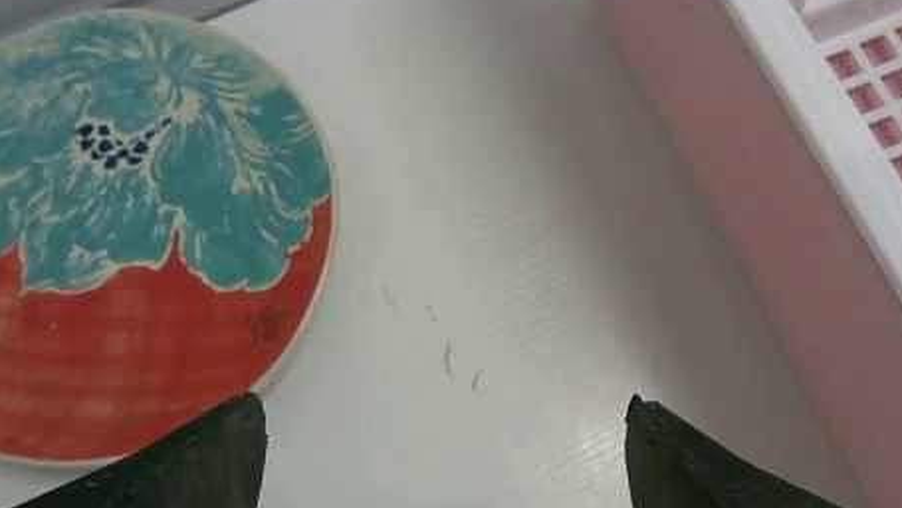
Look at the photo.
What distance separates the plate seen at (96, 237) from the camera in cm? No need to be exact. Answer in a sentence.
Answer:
The depth is 36 centimetres.
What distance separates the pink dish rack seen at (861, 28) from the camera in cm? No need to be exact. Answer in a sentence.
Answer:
The depth is 38 centimetres.
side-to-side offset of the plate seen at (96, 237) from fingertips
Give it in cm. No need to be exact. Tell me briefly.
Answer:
Estimate: 17 centimetres to the left.
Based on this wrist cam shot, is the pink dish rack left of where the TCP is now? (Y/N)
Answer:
N
